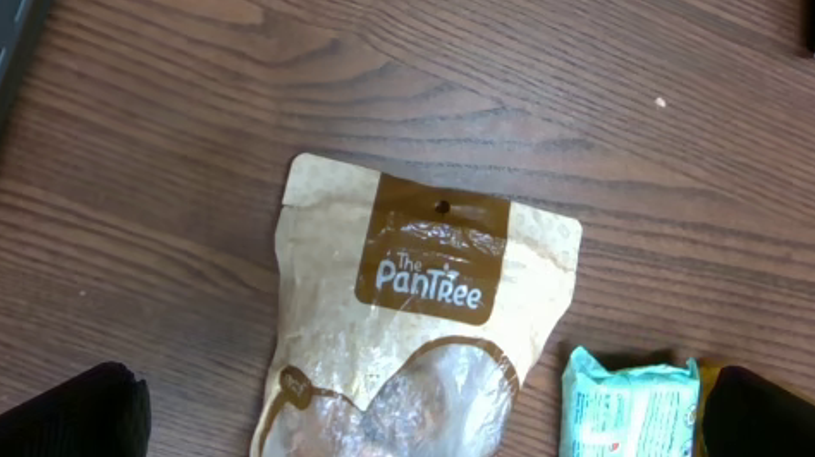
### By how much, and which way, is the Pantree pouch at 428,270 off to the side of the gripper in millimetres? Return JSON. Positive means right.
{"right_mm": 10}

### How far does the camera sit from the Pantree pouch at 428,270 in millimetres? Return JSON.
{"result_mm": 270}

